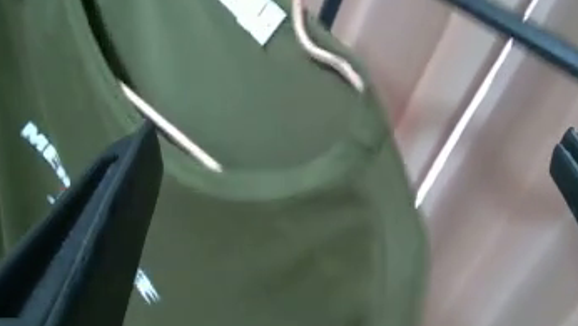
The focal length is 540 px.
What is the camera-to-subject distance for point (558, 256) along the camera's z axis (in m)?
0.681

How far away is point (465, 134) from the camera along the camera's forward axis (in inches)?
27.96

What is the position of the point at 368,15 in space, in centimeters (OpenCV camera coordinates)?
(11.0, -20.1, 74.3)

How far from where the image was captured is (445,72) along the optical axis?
2.349 ft

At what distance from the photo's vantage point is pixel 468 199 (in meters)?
0.745

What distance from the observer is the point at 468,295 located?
795 millimetres

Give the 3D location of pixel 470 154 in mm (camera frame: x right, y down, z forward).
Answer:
(244, -11, 716)

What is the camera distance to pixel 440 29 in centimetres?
69.8

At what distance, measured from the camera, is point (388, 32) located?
28.82 inches

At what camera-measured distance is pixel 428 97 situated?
74.7cm

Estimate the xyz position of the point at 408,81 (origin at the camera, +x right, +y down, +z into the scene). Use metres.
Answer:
(0.168, -0.114, 0.756)

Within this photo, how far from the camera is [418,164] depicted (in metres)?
0.793
